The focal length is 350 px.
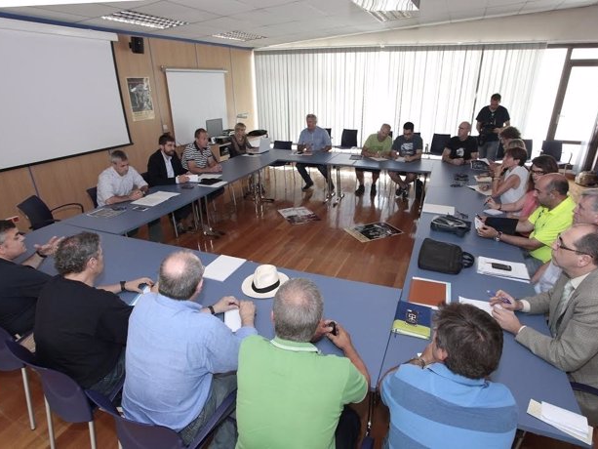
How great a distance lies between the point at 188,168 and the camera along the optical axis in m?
5.49

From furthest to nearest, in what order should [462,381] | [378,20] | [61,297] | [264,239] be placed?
[378,20], [264,239], [61,297], [462,381]

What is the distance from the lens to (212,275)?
2458 mm

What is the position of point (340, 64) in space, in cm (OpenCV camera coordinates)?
(100, -379, 832)

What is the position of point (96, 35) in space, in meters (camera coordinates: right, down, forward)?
(-3.03, -2.82, 5.34)

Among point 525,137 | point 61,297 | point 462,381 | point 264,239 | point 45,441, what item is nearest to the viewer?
point 462,381

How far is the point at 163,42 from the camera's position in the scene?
21.7ft

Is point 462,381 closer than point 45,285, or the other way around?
point 462,381

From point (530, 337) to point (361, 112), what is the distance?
7.56 m

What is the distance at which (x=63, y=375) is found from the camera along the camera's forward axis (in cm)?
161

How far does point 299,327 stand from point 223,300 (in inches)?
31.7

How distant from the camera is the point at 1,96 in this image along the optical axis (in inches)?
175

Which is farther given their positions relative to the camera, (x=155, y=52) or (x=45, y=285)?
(x=155, y=52)

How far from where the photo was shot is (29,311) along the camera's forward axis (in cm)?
224

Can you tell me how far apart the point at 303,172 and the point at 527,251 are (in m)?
4.97

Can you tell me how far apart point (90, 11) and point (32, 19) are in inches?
36.0

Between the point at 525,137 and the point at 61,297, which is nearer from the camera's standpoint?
the point at 61,297

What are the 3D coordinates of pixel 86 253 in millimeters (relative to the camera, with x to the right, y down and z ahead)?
(-1139, 154, 1918)

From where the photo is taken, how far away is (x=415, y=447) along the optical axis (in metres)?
1.18

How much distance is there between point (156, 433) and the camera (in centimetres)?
145

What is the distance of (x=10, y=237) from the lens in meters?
2.34

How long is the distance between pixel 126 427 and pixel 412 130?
5944 millimetres

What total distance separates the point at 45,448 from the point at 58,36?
201 inches
